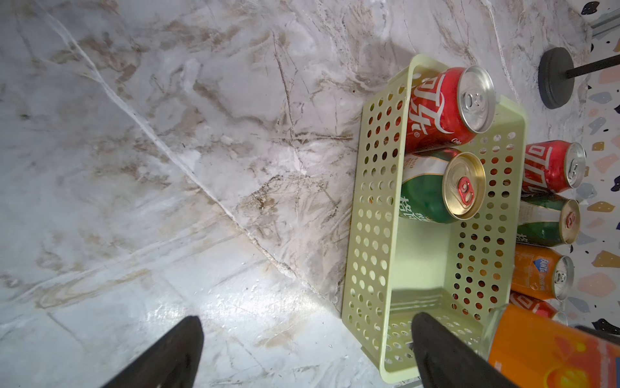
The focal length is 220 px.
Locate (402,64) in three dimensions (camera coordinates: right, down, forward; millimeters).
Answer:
(132, -177, 299)

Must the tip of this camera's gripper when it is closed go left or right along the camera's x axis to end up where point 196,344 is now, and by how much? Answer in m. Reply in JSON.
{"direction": "left", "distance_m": 0.046}

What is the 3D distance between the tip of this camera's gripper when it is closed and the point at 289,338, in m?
0.19

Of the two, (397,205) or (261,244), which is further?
(261,244)

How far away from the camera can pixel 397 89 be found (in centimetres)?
21.4

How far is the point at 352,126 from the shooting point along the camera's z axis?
10.73 inches

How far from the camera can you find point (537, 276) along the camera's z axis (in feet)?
0.89

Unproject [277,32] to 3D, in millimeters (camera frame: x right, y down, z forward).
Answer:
(-31, -169, 231)

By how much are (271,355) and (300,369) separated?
4.3 cm

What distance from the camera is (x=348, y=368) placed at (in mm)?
287

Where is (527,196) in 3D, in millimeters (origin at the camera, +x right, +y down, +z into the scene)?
(300, -8, 295)

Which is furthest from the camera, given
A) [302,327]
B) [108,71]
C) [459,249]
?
[459,249]

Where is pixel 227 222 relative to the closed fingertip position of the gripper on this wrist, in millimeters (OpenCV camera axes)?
(-80, -32, 125)

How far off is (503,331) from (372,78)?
0.923 ft

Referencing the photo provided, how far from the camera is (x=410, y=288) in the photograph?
322mm

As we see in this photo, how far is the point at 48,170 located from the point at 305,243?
0.743ft

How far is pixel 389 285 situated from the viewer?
0.653 feet

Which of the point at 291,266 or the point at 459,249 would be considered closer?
the point at 291,266

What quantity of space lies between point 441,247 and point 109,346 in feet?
1.36

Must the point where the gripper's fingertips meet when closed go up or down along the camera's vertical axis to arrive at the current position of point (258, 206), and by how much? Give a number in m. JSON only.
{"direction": "up", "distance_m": 0.046}

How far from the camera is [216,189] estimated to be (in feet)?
0.70

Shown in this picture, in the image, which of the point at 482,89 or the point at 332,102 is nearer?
the point at 482,89

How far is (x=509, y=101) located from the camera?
25.8cm

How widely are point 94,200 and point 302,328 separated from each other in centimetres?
23.4

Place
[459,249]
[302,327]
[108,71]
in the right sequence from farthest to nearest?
[459,249]
[302,327]
[108,71]

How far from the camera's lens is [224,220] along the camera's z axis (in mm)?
219

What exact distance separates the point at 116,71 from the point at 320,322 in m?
0.31
